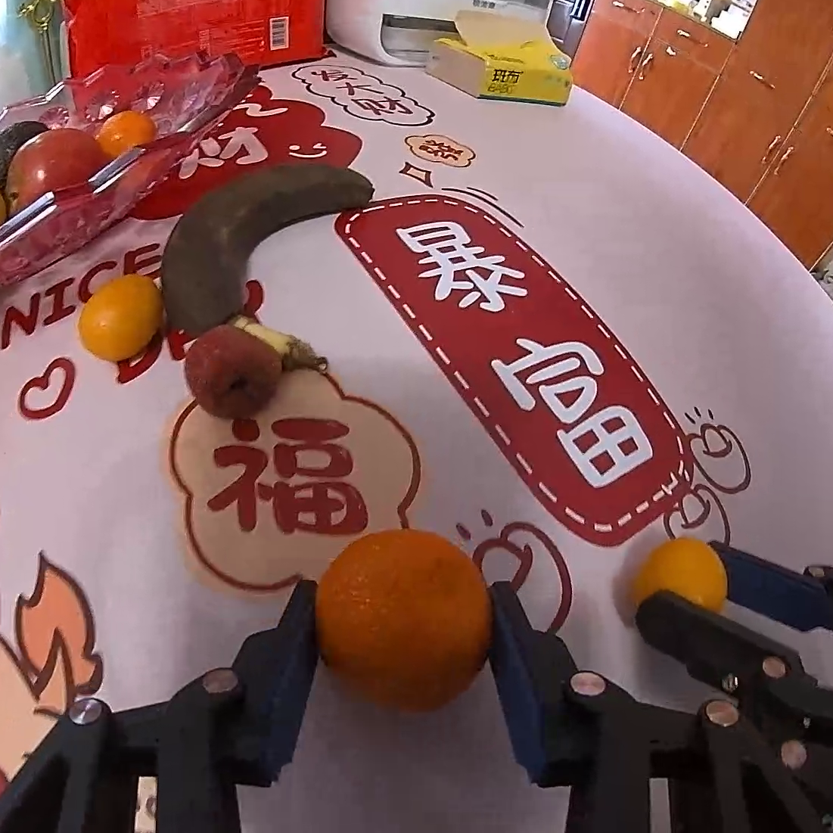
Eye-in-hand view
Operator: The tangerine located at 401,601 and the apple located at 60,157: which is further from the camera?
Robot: The apple sits farther back.
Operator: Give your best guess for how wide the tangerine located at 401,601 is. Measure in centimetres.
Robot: That'd be about 3.9 centimetres.
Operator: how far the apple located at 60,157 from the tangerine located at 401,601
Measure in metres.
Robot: Approximately 0.239 metres.
